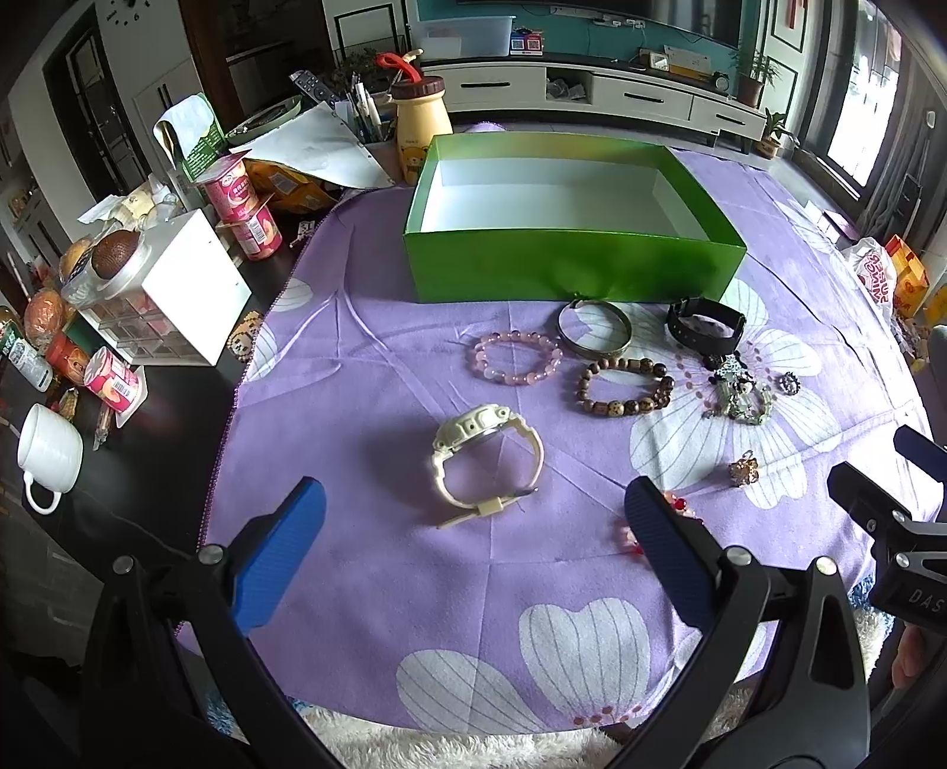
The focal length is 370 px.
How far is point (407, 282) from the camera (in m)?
0.31
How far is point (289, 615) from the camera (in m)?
0.17
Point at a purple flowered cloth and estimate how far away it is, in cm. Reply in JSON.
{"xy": [514, 620], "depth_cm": 17.0}
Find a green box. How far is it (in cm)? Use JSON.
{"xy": [514, 215], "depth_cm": 35.9}
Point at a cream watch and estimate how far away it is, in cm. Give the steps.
Pixel: (485, 420)
Endpoints: (469, 411), (497, 512)
Size in pixels = √((497 - 469)² + (512 - 411)²) = 105 px
Actual size ≈ 5.8 cm
Depth = focal length · actual size / size in pixels = 370 · 5.8 / 105 = 20.4 cm
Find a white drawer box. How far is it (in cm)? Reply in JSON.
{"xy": [616, 97], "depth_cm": 135.3}
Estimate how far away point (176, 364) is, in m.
0.29
